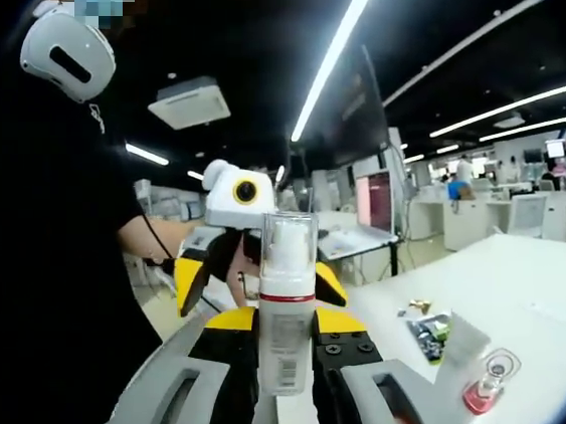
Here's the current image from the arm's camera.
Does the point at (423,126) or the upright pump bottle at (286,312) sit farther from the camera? The point at (423,126) is further away.
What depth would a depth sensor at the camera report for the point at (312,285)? I'd estimate 0.10 meters.
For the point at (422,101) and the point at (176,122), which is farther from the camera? The point at (422,101), by depth.
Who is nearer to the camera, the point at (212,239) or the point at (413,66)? Closer: the point at (212,239)
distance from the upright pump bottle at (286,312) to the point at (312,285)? I get 0.02 meters.
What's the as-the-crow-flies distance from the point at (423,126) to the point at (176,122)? That's roughly 5.56 meters.
